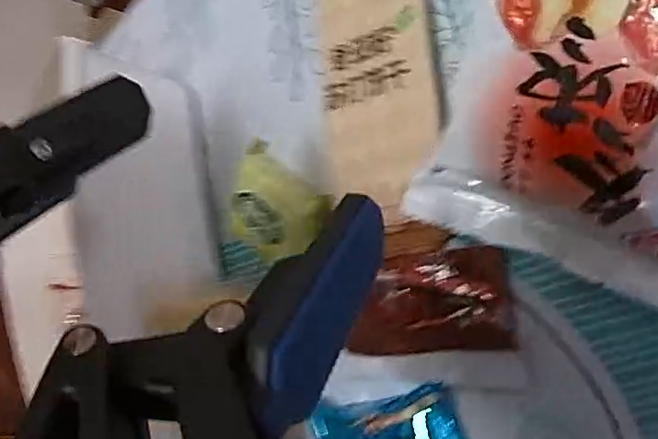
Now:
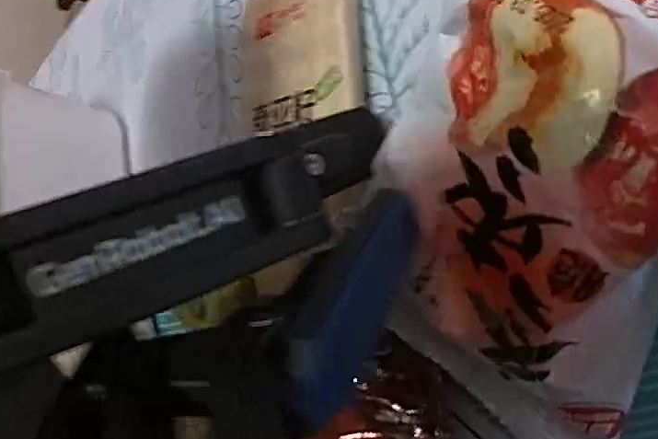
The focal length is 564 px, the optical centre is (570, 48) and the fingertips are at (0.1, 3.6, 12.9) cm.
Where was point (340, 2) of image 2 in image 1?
out of view
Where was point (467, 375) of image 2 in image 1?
[548, 242]
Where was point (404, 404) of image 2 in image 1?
[468, 288]
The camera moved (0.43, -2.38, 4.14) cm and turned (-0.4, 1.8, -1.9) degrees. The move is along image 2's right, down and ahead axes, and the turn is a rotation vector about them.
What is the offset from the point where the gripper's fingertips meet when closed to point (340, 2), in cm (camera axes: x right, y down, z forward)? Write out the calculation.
In image 1: out of view, so can't triangulate
Depth by eye ≈ 16.3 cm
Right of the camera ≈ -7.1 cm
Down from the camera ≈ -1.4 cm
Offset = (right, down, depth) - fingertips = (-7.1, -1.4, 16.3) - (0.1, 3.6, 12.9) = (-7.2, -5.0, 3.4) cm
Would closing now pinch that exact spot? no
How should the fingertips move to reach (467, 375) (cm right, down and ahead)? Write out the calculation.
In image 1: (548, 242)
Lens distortion: too large to triangulate
Depth by eye ≈ 10.9 cm
Right of the camera ≈ -2.3 cm
Down from the camera ≈ 7.3 cm
Offset = (right, down, depth) - fingertips = (-2.3, 7.3, 10.9) - (0.1, 3.6, 12.9) = (-2.4, 3.7, -2.0) cm
Would closing now pinch that exact spot? no
